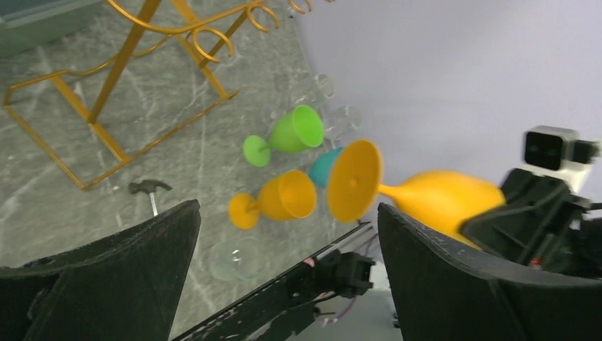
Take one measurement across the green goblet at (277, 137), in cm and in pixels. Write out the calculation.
True size ≈ 18.5 cm
Endpoints: (243, 150), (321, 121)
Size in pixels = √((321 - 243)² + (150 - 121)²) = 83 px
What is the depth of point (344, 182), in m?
0.275
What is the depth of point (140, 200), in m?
0.498
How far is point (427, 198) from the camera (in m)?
0.289
